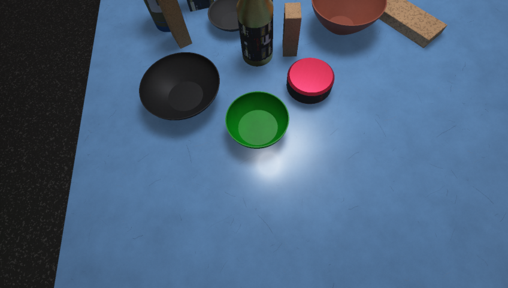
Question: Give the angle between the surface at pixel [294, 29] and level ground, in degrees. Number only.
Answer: 90

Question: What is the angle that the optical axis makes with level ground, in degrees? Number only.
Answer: 66

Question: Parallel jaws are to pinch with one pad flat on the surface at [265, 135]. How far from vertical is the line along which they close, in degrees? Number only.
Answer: 0

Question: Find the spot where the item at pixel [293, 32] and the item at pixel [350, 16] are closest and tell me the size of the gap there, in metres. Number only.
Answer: 0.03

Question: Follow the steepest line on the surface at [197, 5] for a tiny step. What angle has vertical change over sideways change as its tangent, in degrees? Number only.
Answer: 90

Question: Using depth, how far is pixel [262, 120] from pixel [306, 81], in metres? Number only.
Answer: 0.10

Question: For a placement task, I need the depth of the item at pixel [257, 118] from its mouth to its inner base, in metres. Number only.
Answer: 0.03

